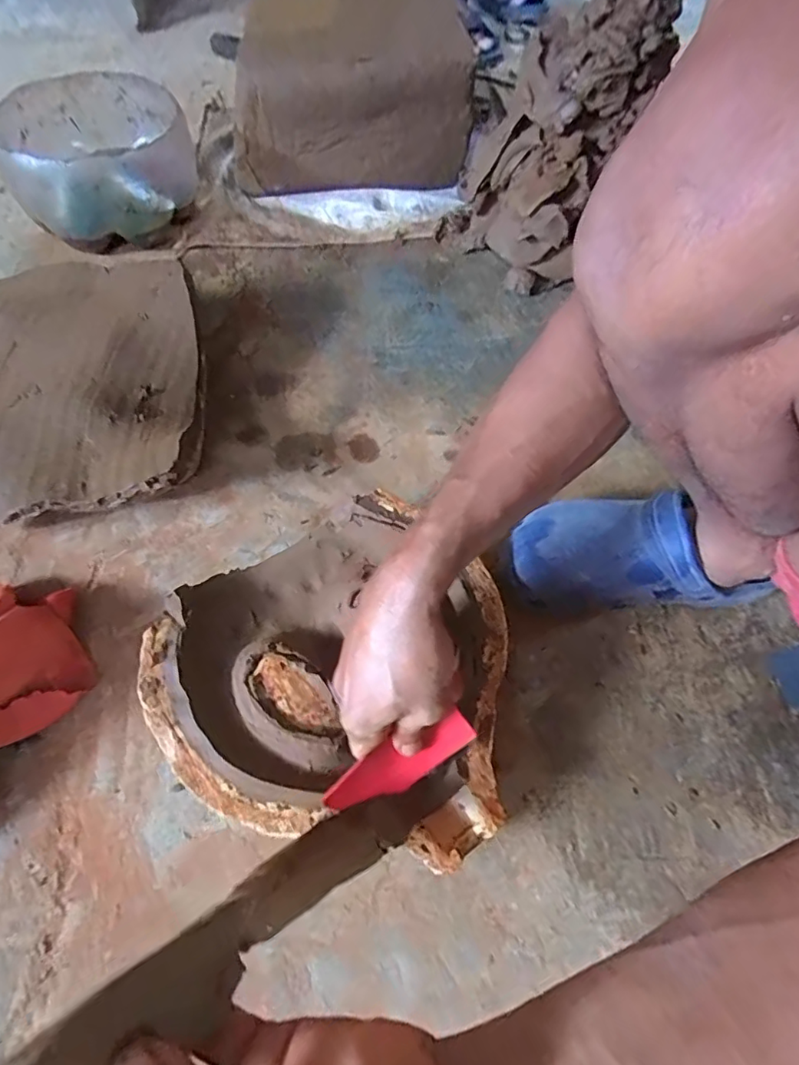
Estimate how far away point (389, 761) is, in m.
0.37
